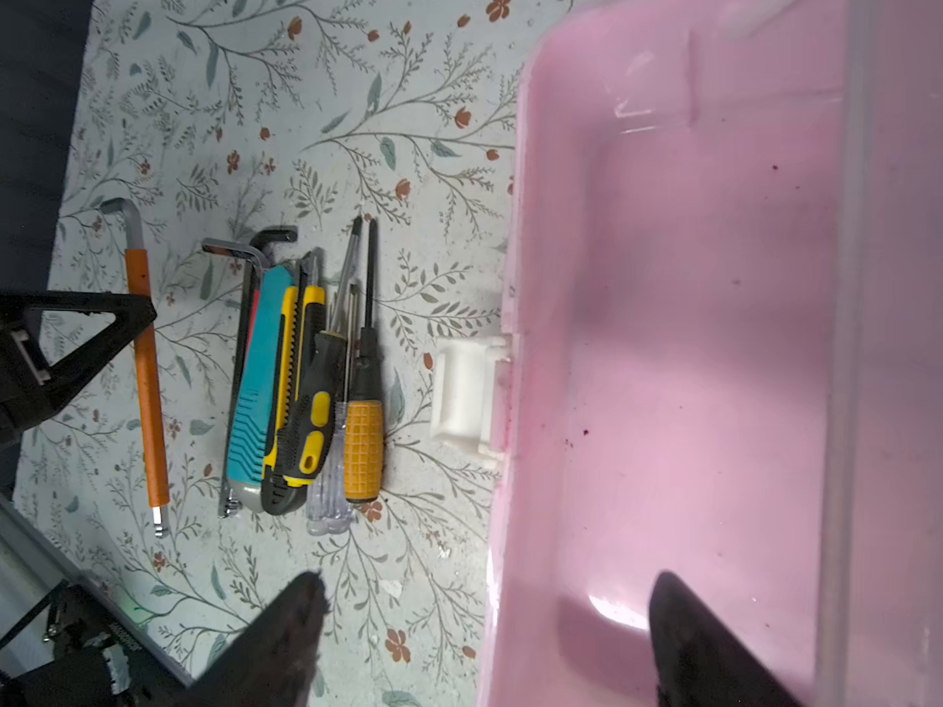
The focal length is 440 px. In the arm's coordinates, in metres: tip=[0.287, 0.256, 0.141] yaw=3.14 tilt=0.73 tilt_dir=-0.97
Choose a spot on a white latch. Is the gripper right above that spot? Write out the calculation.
White latch: at (468, 367)
Where the gripper would land: (602, 491)
Gap right in the picture ≈ -0.051 m
Gap up in the picture ≈ 0.054 m
Picture right, in the arm's axes = (cos(yaw), sin(yaw)) = (cos(3.14), sin(3.14)) = (-1.000, 0.002)
Picture up, in the arm's axes = (-sin(yaw), cos(yaw)) = (-0.002, -1.000)
Move = gap right × picture right + gap up × picture up = -0.051 × (-1.000, 0.002) + 0.054 × (-0.002, -1.000) = (0.051, -0.054) m
Target = tip + move = (0.287, 0.256) + (0.051, -0.054) = (0.338, 0.202) m
Distance to move = √(0.051² + (-0.054)²) = 0.074 m
Lined up (within 0.02 m)? 0.074 ≥ 0.02, so no
